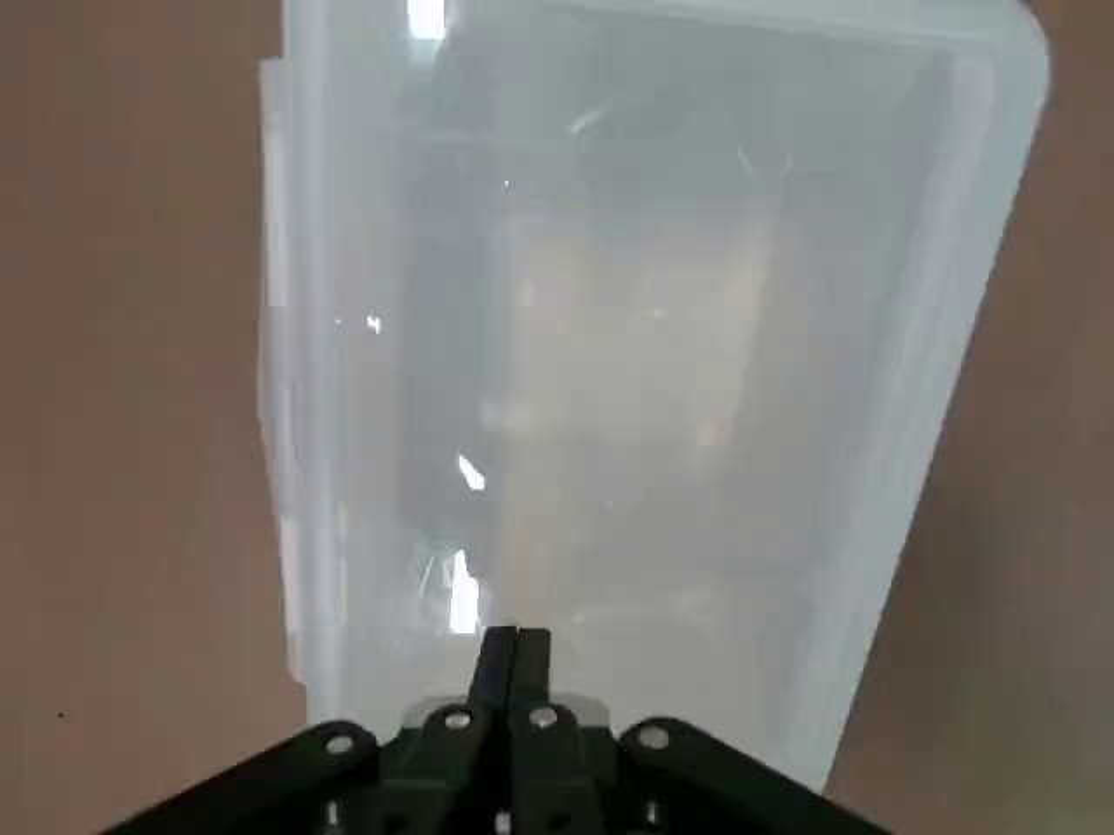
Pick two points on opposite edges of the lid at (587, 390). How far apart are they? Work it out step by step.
Actual size ≈ 28.7 cm
Opposite edges: (261, 387), (949, 395)
Size in pixels = √((949 − 261)² + (395 − 387)²) = 688 px
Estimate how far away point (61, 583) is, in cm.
31.6
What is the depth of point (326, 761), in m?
0.099
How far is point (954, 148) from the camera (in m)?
0.246
